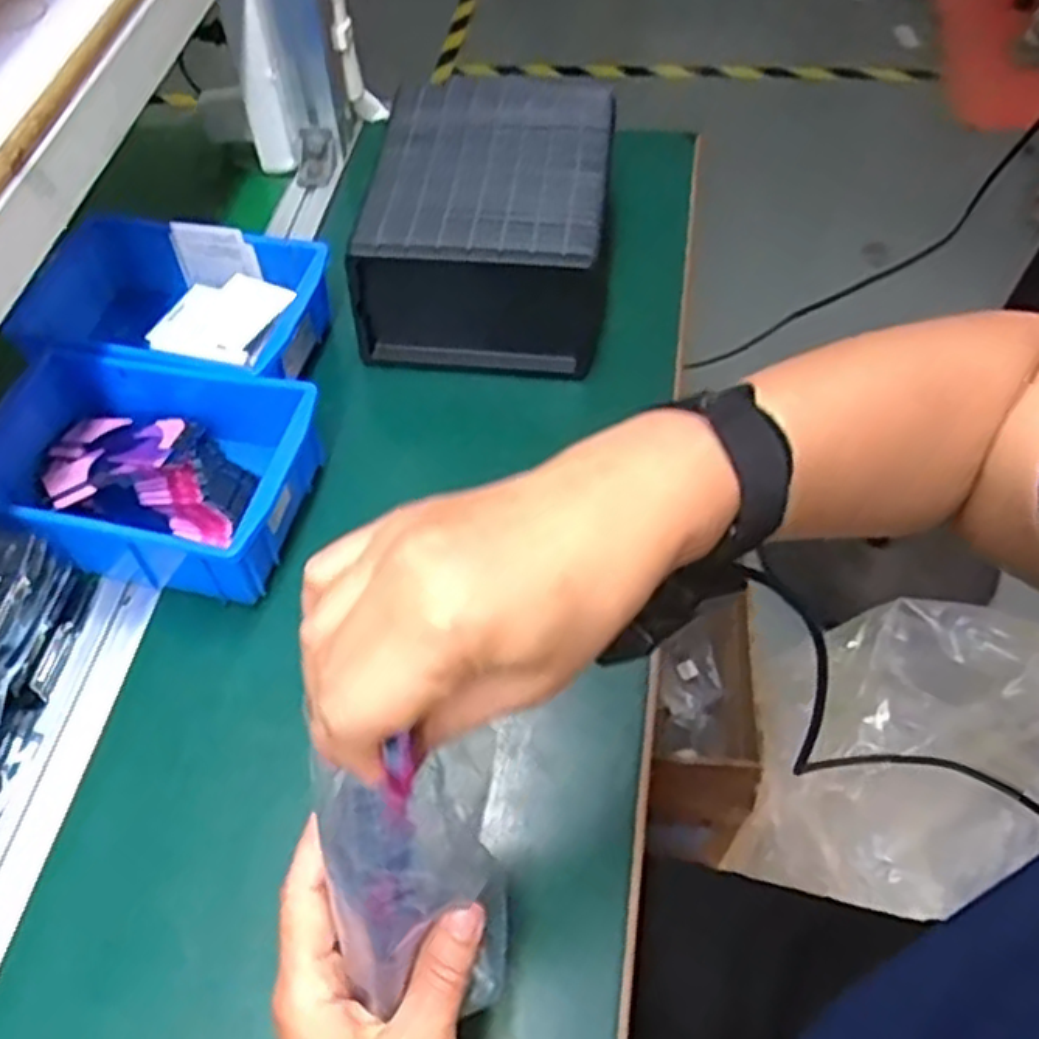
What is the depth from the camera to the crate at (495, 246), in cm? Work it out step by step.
Edges: (478, 78), (478, 372)
Physical span parallel to the image plane: about 21.3 cm
Span in the image = 372 - 78 = 294 px
Focal length: about 920 px
Distance = focal length * physical span / span in the image = 920 * 21.3 / 294 = 66.7 cm
